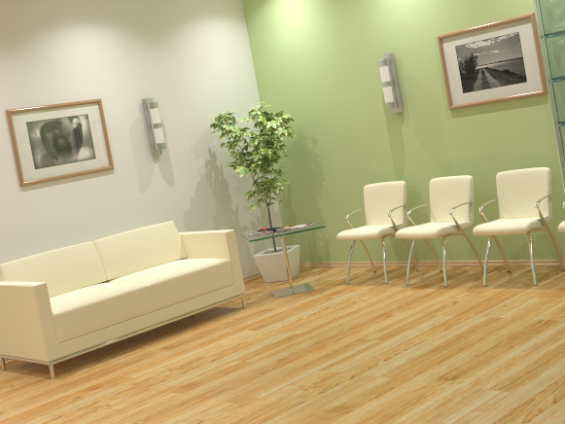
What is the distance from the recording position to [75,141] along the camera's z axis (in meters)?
8.10

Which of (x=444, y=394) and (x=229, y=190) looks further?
(x=229, y=190)

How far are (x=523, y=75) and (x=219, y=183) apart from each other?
3461mm

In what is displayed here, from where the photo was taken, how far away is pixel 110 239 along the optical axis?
795 centimetres

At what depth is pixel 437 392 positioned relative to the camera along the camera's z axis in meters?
4.88

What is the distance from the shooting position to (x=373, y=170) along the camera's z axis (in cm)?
879

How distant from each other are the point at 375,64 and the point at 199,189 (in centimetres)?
226

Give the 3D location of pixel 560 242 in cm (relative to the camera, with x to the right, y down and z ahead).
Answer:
(240, 26, 748)

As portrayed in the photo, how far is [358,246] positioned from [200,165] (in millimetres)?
1873

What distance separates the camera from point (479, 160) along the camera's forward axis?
25.9 feet

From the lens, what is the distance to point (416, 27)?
807cm

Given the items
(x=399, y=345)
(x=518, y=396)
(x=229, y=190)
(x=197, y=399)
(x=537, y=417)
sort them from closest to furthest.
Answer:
(x=537, y=417) < (x=518, y=396) < (x=197, y=399) < (x=399, y=345) < (x=229, y=190)

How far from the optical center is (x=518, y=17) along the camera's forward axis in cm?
730

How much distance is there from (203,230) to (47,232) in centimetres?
182

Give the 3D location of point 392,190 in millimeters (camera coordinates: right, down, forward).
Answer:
(1076, -217, 8460)

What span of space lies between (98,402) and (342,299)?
8.62 feet

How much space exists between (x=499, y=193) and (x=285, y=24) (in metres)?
3.14

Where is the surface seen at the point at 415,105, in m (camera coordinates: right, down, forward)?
(1.28, -1.03, 8.26)

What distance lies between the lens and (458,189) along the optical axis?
7833mm

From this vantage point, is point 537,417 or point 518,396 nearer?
point 537,417

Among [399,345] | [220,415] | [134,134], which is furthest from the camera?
[134,134]

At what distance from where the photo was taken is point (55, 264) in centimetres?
750

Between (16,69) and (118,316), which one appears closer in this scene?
(118,316)
